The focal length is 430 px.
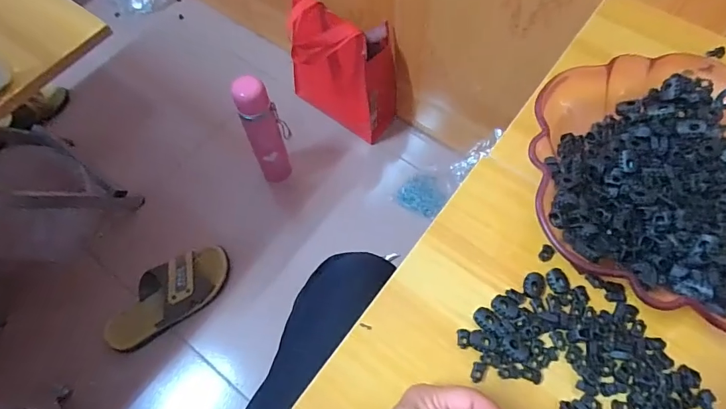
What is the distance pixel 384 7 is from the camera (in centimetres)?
80.0

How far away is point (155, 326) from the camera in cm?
82.5

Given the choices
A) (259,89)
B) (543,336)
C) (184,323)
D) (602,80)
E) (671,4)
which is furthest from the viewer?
(184,323)

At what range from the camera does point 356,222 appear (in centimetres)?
99.2

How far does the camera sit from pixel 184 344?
822 mm

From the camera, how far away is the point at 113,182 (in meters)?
0.95

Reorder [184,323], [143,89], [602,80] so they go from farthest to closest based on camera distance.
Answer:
1. [143,89]
2. [184,323]
3. [602,80]

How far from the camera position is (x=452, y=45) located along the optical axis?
0.77 m

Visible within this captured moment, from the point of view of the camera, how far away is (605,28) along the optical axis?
0.50 meters

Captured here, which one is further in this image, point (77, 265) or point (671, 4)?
point (77, 265)

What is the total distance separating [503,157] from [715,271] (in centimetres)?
19.6

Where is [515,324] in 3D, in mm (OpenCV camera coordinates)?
(126, 99, 355)

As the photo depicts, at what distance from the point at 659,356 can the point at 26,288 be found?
105.0 centimetres

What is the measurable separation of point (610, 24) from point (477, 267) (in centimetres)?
34.1

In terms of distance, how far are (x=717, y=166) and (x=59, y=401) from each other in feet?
3.28

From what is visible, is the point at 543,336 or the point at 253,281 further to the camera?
the point at 253,281

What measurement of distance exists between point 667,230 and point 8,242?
3.340 ft

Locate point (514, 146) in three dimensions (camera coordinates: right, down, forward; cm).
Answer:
(15.5, -5.9, 43.9)

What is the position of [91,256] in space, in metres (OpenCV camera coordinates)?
(-0.601, 0.115, 0.947)

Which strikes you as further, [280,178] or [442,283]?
[280,178]

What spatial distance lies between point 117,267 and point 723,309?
1.09 meters

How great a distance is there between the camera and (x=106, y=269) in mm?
987

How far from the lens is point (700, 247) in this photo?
1.134 feet
